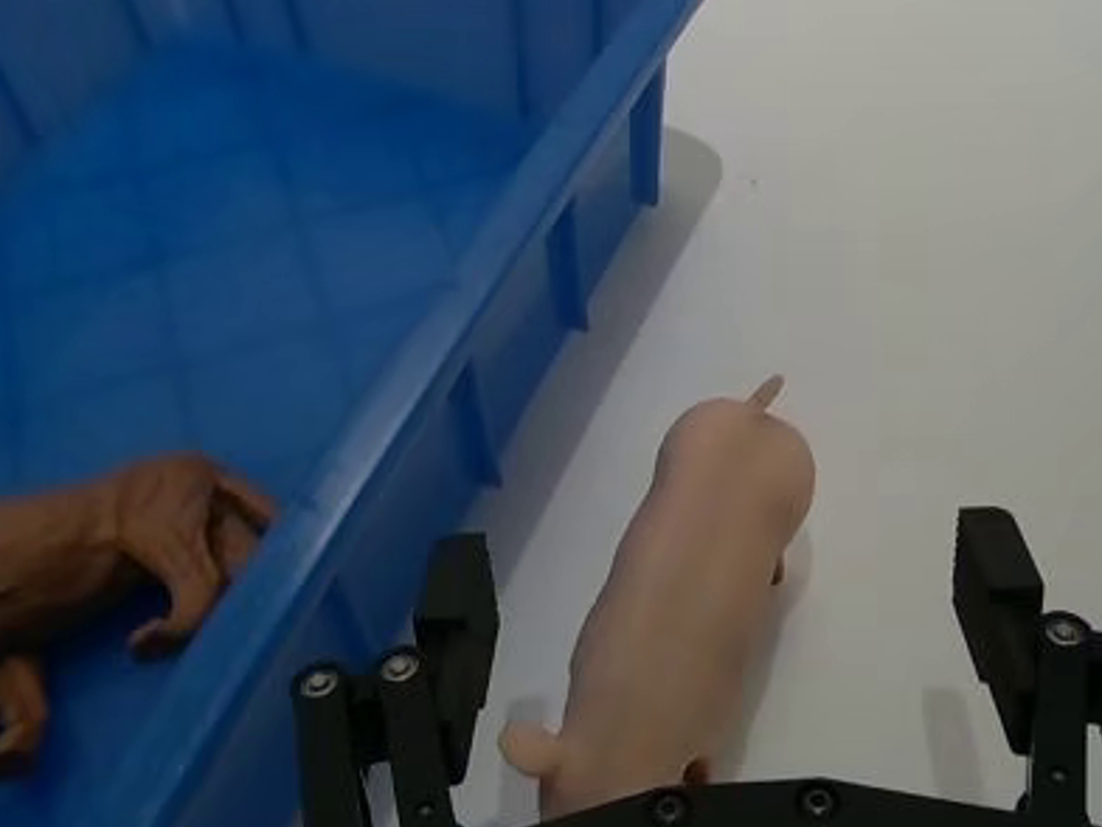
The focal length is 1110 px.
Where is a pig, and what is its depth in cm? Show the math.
Location: (681, 614)
Opposite edges: (611, 570), (754, 648)
Size in the image = sqrt((754 - 611)**2 + (648 - 570)**2) = 163 px
Physical size ~ 2.9 cm
Depth = focal length * physical size / size in the image = 1110 * 2.9 / 163 = 19.7 cm
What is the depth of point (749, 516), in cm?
19.5
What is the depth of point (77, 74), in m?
0.304
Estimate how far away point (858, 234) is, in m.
0.307
